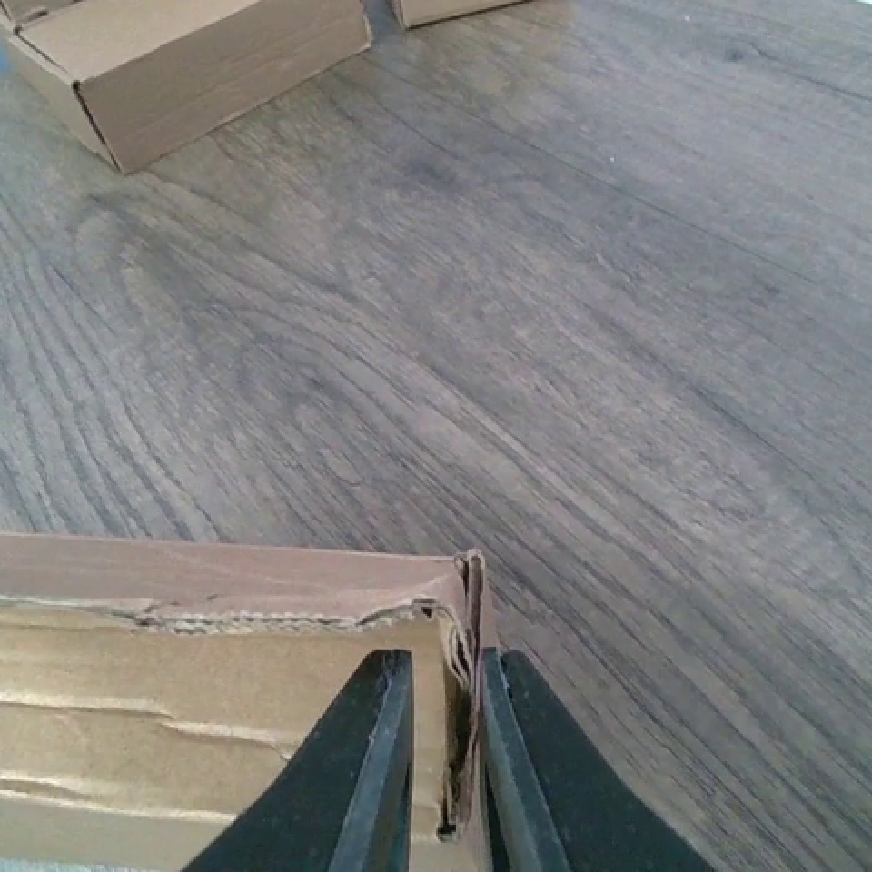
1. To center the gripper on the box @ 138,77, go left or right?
Left
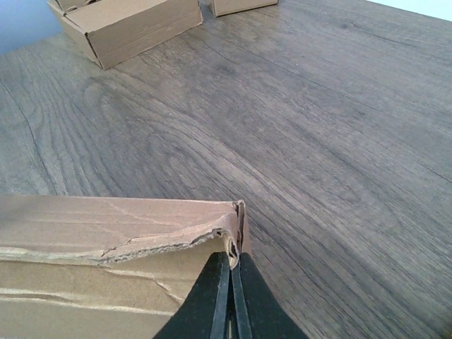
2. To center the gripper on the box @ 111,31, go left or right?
Left
